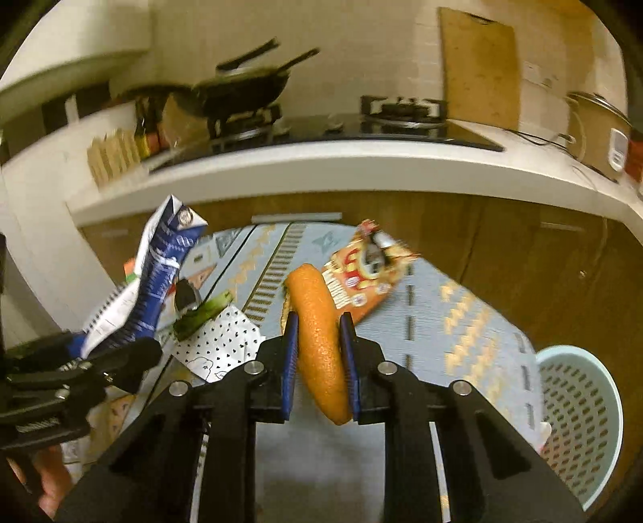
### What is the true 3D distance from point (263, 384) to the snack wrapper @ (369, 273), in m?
0.177 meters.

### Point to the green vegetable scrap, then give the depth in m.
(201, 318), 0.231 meters

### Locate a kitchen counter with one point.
(321, 169)

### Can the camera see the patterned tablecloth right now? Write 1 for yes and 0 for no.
1

